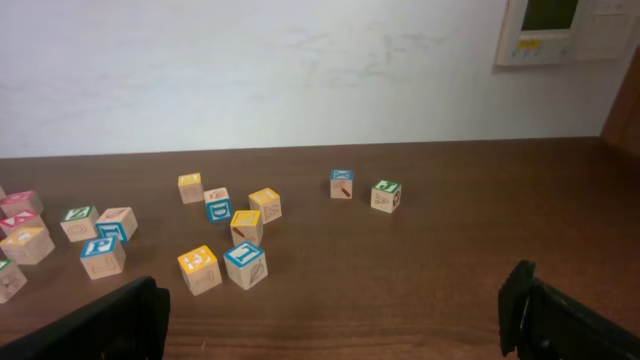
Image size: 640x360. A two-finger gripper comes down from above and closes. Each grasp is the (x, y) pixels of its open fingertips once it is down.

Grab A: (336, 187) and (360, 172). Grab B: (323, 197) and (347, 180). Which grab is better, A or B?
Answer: B

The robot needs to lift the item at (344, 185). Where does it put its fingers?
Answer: [[324, 188], [359, 191]]

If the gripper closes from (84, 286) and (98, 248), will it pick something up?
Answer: Yes

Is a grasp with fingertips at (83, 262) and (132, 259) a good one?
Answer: Yes

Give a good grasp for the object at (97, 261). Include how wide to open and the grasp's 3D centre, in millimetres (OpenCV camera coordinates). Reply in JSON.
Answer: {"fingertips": [[79, 268], [133, 257]], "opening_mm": 54, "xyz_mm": [-233, 94, 356]}

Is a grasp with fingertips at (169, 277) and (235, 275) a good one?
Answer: No

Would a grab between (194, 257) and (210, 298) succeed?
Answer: Yes

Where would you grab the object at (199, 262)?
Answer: [[175, 288], [225, 265]]

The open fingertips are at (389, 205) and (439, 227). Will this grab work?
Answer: No

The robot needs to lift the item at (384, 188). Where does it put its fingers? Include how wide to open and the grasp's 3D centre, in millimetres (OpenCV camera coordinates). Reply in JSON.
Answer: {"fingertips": [[363, 199], [407, 203]], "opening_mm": 60, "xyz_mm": [95, 32, 456]}

